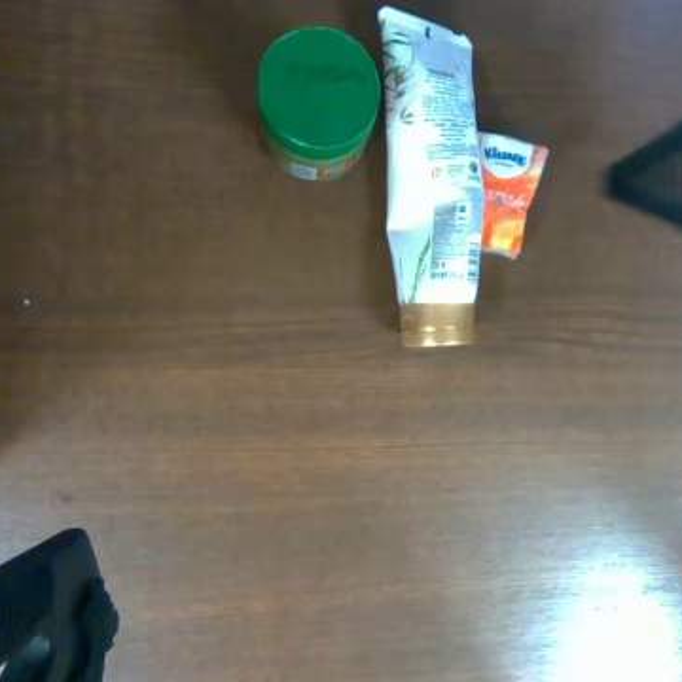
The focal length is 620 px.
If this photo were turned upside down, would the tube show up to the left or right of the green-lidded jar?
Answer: left
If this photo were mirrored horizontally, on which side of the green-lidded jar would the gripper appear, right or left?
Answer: left
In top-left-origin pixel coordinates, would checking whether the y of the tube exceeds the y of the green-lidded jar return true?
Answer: yes
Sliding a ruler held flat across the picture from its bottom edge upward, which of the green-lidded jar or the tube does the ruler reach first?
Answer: the tube
